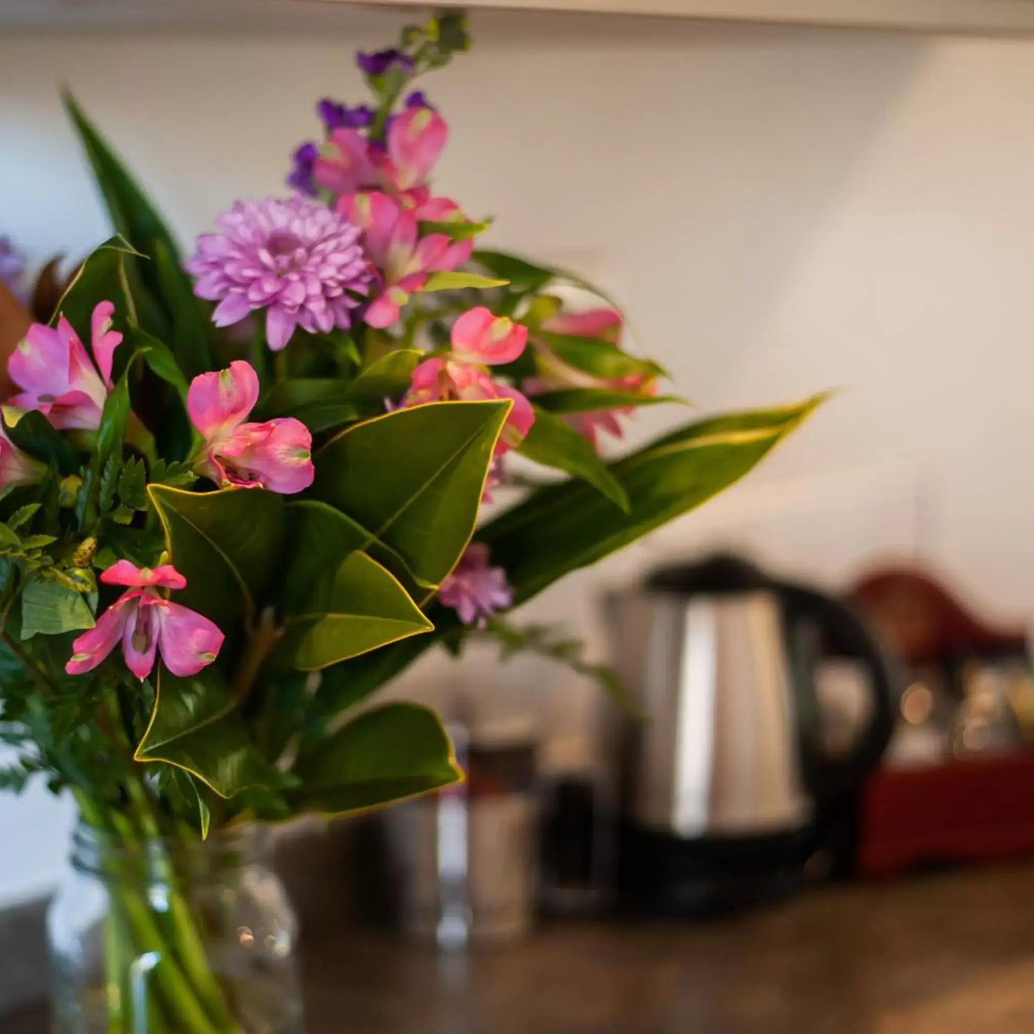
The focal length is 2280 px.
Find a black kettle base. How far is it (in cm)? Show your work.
Location: (708, 873)
Opposite edges: (618, 882), (806, 862)
Span in pixels = sqrt((806 - 618)^2 + (882 - 862)^2) = 189 px
Real span ≈ 12.0 cm
Depth = focal length * real span / span in pixels = 2280 * 12.0 / 189 = 144.8 cm
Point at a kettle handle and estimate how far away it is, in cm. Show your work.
Location: (806, 689)
Opposite edges: (821, 593), (854, 790)
Span in pixels = sqrt((854 - 821)^2 + (790 - 593)^2) = 200 px
Real span ≈ 12.7 cm
Depth = focal length * real span / span in pixels = 2280 * 12.7 / 200 = 144.8 cm
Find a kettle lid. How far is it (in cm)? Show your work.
Location: (709, 577)
Opposite edges: (644, 580), (772, 579)
Span in pixels = sqrt((772 - 644)^2 + (580 - 579)^2) = 128 px
Real span ≈ 8.1 cm
Depth = focal length * real span / span in pixels = 2280 * 8.1 / 128 = 144.3 cm
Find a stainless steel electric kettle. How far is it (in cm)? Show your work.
Location: (733, 736)
Opposite edges: (714, 910), (751, 565)
Span in pixels = sqrt((751 - 714)^2 + (910 - 565)^2) = 347 px
Real span ≈ 21.9 cm
Depth = focal length * real span / span in pixels = 2280 * 21.9 / 347 = 143.9 cm
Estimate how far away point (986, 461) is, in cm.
174.6
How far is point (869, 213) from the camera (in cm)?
162.2
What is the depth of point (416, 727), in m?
1.080
